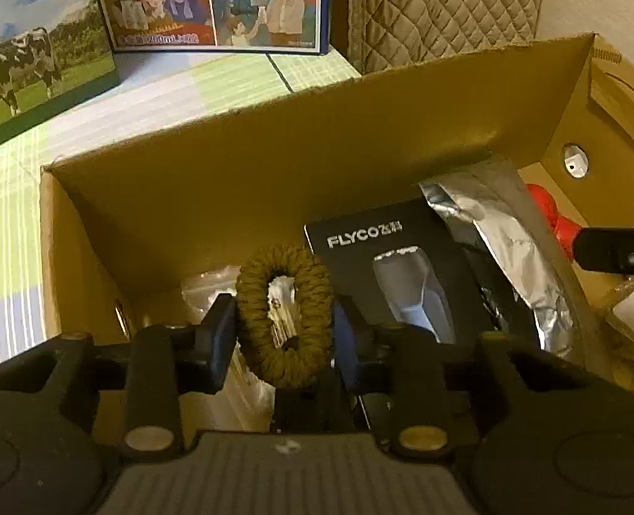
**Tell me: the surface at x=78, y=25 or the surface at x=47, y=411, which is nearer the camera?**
The surface at x=47, y=411.

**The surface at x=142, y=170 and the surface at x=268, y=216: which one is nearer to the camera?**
The surface at x=142, y=170.

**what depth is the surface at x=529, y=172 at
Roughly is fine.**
~35 centimetres.

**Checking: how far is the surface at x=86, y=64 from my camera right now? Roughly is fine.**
~35 centimetres.

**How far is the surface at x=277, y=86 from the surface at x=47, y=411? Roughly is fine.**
~37 centimetres.

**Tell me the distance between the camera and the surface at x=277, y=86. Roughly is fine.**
~39 centimetres.

